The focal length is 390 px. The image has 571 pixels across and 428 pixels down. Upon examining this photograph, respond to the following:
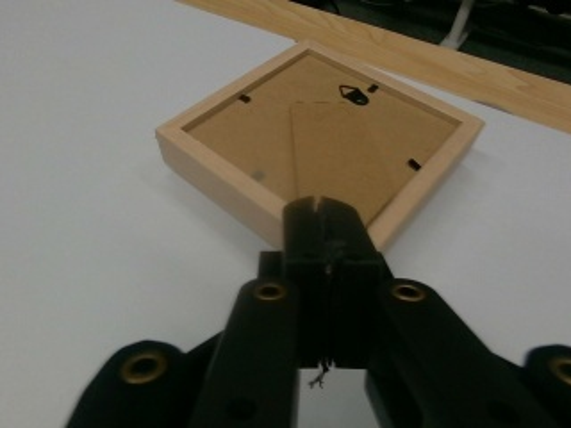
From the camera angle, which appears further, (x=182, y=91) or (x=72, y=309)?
(x=182, y=91)

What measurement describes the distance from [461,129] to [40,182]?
22.4 centimetres

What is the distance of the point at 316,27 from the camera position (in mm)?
357

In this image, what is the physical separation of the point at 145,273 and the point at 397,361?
138 mm

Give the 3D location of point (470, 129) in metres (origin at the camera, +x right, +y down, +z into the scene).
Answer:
(0.094, -0.043, 0.200)

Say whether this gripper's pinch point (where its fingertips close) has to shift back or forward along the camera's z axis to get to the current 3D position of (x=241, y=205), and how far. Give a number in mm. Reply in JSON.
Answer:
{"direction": "forward", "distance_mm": 66}

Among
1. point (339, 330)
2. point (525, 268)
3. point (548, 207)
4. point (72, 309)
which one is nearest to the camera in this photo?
point (339, 330)

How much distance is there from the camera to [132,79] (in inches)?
10.43

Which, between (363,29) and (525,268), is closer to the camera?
(525,268)

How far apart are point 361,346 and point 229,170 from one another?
11.4 centimetres

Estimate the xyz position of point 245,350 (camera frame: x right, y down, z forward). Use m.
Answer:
(-0.006, 0.021, 0.058)

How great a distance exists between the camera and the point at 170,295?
16.9cm

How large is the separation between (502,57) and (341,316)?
1.702m

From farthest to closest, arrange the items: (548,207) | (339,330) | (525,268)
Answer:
(548,207) → (525,268) → (339,330)

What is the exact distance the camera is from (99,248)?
0.182 metres

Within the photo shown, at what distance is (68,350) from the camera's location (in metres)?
0.153

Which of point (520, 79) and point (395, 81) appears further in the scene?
point (520, 79)

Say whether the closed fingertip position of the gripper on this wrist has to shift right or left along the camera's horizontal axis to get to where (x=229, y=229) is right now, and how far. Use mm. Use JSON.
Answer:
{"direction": "left", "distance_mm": 34}

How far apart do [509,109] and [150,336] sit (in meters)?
0.292

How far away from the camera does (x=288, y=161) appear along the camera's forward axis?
0.185 m

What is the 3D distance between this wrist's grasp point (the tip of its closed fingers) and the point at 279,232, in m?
0.058

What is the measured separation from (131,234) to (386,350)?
0.152 metres

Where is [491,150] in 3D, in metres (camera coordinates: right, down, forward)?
(0.124, -0.038, 0.235)

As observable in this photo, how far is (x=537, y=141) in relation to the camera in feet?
0.794

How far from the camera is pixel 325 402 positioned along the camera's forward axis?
145 mm

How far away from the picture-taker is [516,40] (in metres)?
1.531

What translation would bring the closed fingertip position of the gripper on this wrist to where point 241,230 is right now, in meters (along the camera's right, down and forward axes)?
(-0.028, 0.002, 0.079)
